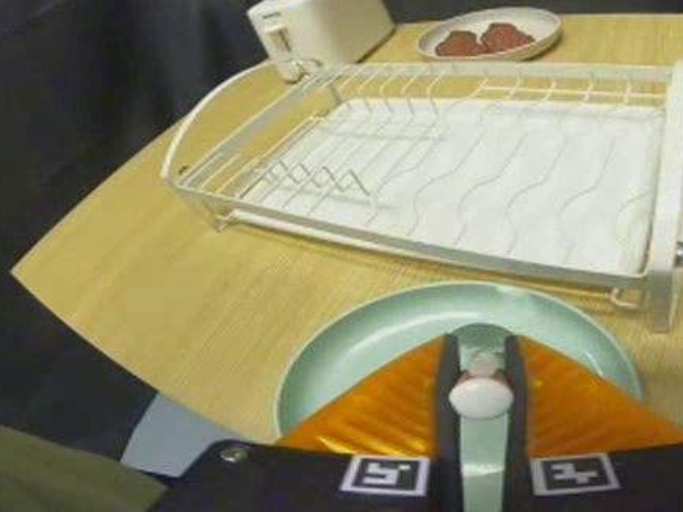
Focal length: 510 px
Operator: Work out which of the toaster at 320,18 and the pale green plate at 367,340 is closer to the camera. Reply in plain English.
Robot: For the toaster at 320,18 versus the pale green plate at 367,340, closer to the camera is the pale green plate.
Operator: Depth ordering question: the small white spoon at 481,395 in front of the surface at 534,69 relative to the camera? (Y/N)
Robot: Y
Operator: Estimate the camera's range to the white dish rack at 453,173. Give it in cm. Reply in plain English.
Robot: The white dish rack at 453,173 lies at roughly 44.9 centimeters from the camera.
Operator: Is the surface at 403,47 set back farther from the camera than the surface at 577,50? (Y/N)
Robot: Y
